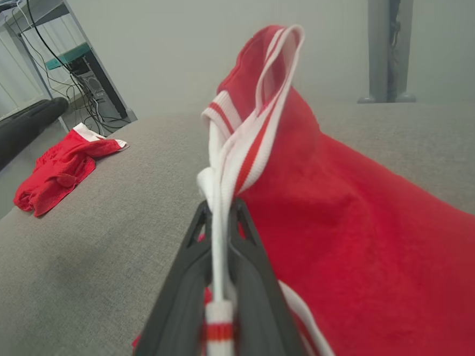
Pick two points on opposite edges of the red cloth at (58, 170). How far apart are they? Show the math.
True span ~ 15.1 cm
Edge pixels: (18, 206), (93, 141)
Apparent span = sqrt((93 - 18)**2 + (206 - 141)**2) = 99 px
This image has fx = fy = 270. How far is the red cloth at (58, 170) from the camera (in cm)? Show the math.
Depth = focal length * true span / apparent span = 270 * 15.1 / 99 = 41.2 cm
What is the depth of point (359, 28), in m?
0.52
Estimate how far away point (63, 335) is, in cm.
22.5
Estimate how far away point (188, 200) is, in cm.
28.8
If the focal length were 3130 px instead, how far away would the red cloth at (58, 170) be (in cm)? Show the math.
Depth = focal length * true span / apparent span = 3130 * 15.1 / 99 = 477.4 cm
